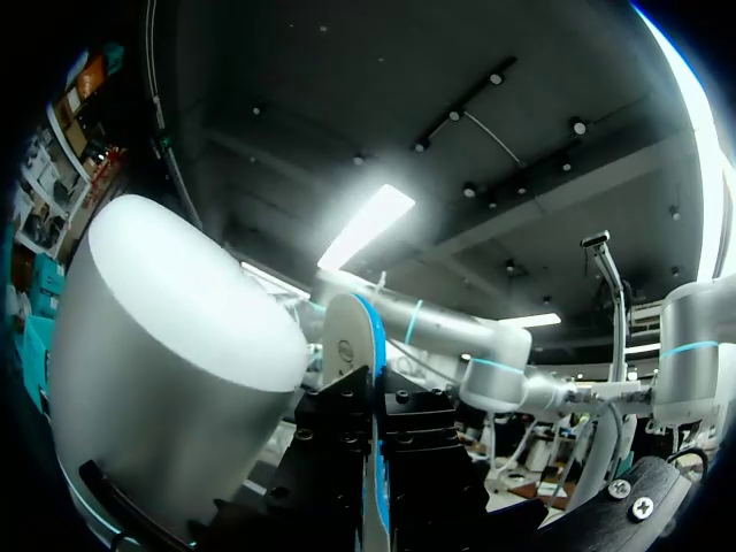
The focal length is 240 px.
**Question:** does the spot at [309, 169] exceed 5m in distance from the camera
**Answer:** no

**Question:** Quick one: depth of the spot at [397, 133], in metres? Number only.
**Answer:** 1.749

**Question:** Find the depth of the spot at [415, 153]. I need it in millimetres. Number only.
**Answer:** 1878

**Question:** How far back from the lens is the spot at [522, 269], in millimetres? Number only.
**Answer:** 2745

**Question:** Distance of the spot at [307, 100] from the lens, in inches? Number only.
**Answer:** 62.4

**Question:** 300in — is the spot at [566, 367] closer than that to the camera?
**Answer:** yes

